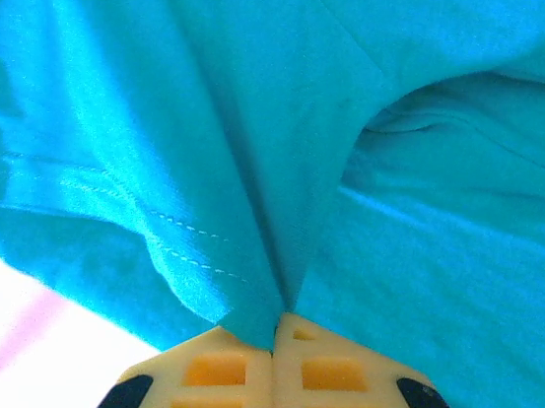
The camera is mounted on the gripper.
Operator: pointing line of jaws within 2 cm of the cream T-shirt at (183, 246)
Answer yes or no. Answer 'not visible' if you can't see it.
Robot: not visible
Operator: What's the distance from the claw tips to the t-shirt at (281, 157) (centimetres)? Answer 'not visible' if you can't see it.
Robot: 4.4
